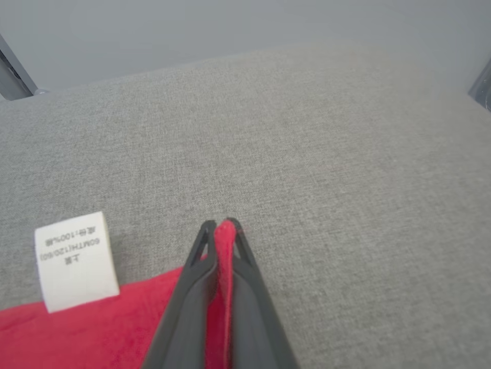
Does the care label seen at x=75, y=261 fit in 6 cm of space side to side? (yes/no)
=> Yes.
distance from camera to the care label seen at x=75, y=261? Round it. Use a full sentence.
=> From where the picture was taken, the care label seen at x=75, y=261 is about 9 cm away.
